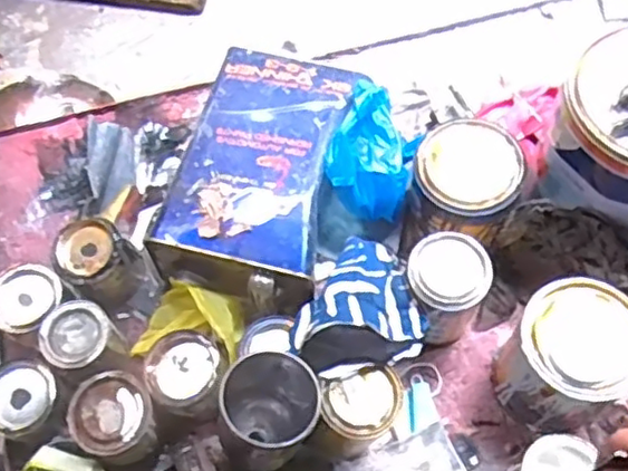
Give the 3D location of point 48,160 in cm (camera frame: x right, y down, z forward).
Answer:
(-31.9, -9.0, 86.0)

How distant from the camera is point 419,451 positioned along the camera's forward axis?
0.686 metres

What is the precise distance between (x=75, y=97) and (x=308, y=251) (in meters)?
1.002

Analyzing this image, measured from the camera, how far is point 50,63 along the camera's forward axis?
184.6 cm

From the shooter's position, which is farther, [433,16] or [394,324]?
[433,16]

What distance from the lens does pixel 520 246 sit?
75.9cm

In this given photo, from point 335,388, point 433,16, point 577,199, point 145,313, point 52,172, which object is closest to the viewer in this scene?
point 335,388

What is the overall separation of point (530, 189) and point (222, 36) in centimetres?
130.2

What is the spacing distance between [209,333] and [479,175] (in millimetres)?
300

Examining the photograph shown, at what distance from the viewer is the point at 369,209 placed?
717 mm

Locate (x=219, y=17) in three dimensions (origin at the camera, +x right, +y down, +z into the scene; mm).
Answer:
(-248, -570, 1878)

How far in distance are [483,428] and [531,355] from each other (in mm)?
139

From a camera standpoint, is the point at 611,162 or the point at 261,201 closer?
the point at 611,162

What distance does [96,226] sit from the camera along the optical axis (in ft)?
2.390

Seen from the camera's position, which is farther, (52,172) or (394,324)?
(52,172)

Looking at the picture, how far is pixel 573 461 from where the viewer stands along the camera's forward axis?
641mm

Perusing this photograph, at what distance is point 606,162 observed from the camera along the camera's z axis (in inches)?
23.92

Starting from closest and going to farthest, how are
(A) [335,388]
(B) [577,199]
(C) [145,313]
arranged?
(A) [335,388], (B) [577,199], (C) [145,313]

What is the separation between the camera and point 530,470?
62.8 cm

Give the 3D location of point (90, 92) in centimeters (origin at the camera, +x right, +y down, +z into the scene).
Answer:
(-48.1, -30.9, 154.7)

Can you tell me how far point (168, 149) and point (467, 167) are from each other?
0.360 meters

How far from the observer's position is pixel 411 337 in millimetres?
640

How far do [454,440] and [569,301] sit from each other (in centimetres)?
18.3
